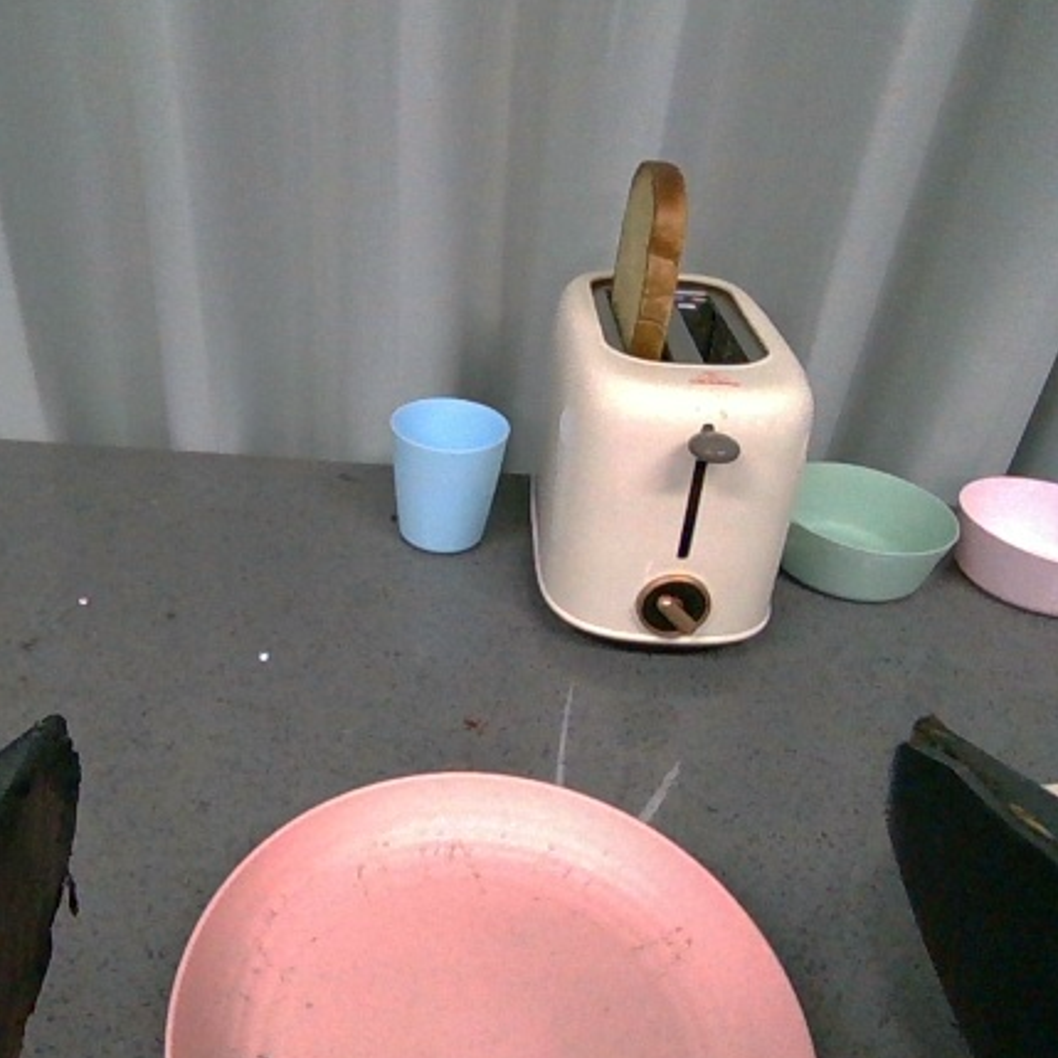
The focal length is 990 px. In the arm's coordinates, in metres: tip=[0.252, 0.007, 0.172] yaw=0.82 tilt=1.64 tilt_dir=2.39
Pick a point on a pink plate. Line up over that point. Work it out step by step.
Pink plate: at (489, 965)
Spot straight below the gripper: below the picture
Gap right in the picture ≈ 0.036 m
Gap up in the picture ≈ 0.194 m
Picture right, in the arm's axes = (cos(yaw), sin(yaw)) = (cos(0.82), sin(0.82)) = (0.682, 0.731)
Picture up, in the arm's axes = (-sin(yaw), cos(yaw)) = (-0.731, 0.682)
Move = gap right × picture right + gap up × picture up = 0.036 × (0.682, 0.731) + 0.194 × (-0.731, 0.682) = (-0.117, 0.159) m
Goal = tip + move = (0.252, 0.007) + (-0.117, 0.159) = (0.135, 0.166) m
Length of the move = √((-0.117)² + 0.159²) = 0.197 m
Lined up to begin with (within 0.02 m)? 0.197 ≥ 0.02, so no
